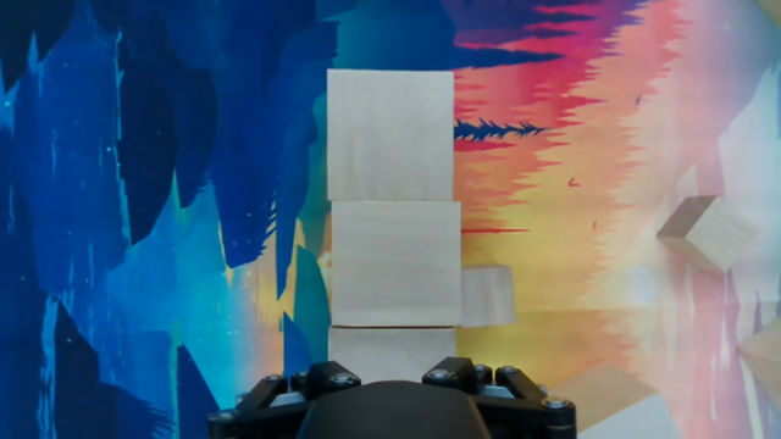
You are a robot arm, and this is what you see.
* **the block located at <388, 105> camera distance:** 25 cm.
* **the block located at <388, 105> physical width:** 6 cm.
